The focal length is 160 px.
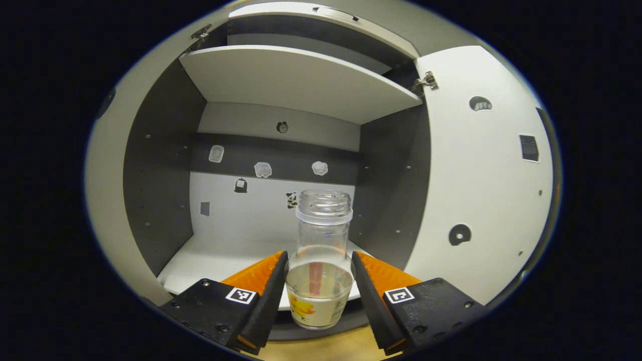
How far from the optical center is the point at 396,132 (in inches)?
13.02

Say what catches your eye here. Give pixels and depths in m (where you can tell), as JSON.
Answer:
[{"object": "bottle", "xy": [321, 260], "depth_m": 0.102}, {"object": "cabinet", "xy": [165, 165]}]

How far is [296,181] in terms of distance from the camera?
417 mm

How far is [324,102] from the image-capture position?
350 mm

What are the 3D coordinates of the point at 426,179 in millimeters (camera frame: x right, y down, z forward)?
(194, -7, 249)

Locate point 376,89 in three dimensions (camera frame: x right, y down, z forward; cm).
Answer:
(11.3, -21.1, 25.5)

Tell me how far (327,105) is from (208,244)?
20.09 inches

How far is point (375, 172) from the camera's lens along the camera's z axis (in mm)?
395

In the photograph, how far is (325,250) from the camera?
0.336 feet

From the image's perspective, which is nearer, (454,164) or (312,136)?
(454,164)

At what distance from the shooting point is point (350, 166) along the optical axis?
46.4cm

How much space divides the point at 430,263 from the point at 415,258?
4.2 cm

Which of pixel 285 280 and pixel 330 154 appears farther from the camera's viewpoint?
pixel 330 154

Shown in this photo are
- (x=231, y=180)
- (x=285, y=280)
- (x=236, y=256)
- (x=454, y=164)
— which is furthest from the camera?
(x=231, y=180)

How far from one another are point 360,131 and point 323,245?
0.453 meters

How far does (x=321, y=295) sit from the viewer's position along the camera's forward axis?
3.56 inches

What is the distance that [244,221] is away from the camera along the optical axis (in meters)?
0.385

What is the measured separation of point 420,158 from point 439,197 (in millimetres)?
95
